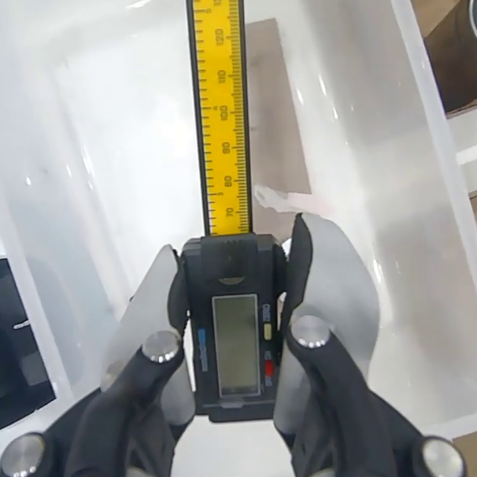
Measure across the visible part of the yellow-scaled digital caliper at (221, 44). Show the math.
Actual span ≈ 1.5 cm
Opposite edges: (191, 46), (244, 43)
Apparent span = √((244 − 191)² + (46 − 43)²) = 53 px
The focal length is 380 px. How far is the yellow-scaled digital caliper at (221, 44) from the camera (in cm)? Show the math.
Depth = focal length × actual span / apparent span = 380 × 1.5 / 53 = 10.8 cm
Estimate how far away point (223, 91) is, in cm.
11.1
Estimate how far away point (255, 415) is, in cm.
12.6
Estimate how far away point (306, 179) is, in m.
0.250
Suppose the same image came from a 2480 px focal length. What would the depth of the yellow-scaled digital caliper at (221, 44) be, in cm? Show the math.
Depth = focal length × actual span / apparent span = 2480 × 1.5 / 53 = 70.2 cm
